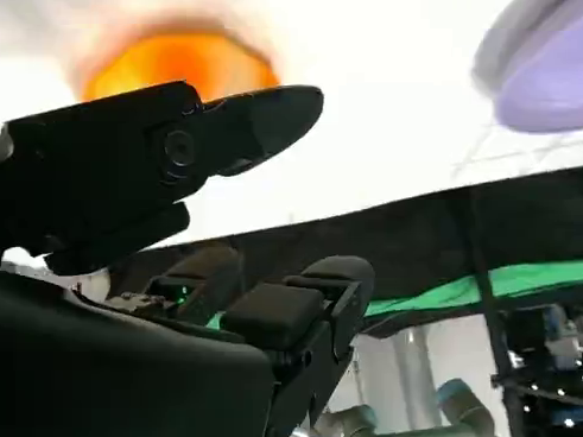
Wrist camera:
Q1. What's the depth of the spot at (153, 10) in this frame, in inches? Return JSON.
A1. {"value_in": 8.0}

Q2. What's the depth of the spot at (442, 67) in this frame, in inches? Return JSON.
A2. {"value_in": 11.4}

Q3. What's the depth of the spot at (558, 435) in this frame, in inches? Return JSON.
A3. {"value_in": 179.0}

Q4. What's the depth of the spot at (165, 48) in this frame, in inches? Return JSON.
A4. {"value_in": 8.8}

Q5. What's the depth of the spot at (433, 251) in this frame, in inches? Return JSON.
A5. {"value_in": 34.4}

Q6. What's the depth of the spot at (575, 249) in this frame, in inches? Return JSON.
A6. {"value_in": 32.9}

